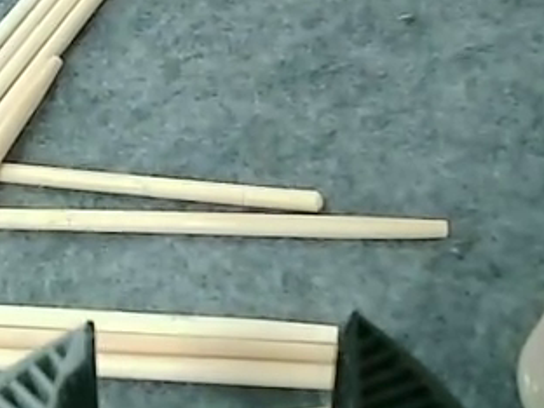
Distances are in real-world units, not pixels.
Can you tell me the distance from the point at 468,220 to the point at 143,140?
87mm

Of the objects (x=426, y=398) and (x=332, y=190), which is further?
(x=332, y=190)

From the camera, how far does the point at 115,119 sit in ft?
0.72

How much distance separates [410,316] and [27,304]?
93 millimetres

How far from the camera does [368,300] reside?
18.9cm

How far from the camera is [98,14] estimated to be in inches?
9.52

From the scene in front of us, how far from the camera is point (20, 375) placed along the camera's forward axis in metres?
0.11

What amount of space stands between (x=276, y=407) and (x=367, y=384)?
0.209ft

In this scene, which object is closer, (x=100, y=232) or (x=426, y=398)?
(x=426, y=398)

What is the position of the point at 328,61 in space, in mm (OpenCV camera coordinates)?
(16, -40, 226)

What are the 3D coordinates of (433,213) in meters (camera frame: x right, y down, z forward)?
(0.039, 0.002, 0.200)

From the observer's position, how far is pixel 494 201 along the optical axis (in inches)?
7.91

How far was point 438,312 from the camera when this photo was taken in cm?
18.7

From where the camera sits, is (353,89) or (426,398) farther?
(353,89)

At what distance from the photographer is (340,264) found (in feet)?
0.64

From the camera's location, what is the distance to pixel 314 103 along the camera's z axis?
0.22 m

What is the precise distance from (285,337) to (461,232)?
0.05 m

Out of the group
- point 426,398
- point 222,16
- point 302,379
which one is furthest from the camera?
point 222,16

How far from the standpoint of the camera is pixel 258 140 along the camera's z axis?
0.21 meters

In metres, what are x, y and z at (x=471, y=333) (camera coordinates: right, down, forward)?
(0.044, 0.029, 0.184)

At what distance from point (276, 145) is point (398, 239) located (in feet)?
0.14

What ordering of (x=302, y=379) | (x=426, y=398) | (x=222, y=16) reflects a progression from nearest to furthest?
(x=426, y=398), (x=302, y=379), (x=222, y=16)
